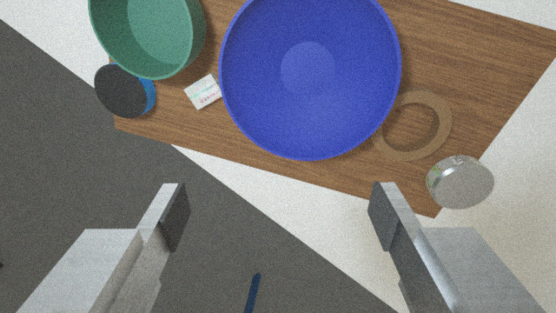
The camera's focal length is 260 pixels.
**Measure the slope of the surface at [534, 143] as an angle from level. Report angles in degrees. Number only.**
0

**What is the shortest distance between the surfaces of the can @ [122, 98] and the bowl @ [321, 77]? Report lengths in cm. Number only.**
14

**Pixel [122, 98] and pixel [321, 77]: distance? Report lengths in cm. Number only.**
30

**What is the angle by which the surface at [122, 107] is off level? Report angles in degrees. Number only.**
0

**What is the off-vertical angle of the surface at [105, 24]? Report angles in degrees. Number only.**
4

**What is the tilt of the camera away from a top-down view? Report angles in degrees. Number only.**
30

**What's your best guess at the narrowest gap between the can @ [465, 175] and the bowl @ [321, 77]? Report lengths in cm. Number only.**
15

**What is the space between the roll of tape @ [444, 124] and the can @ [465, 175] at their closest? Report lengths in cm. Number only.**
3

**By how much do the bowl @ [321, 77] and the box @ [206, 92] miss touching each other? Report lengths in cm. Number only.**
5

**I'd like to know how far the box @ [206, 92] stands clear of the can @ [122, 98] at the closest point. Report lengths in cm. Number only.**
5

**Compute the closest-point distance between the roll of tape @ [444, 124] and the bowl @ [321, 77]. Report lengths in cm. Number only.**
3

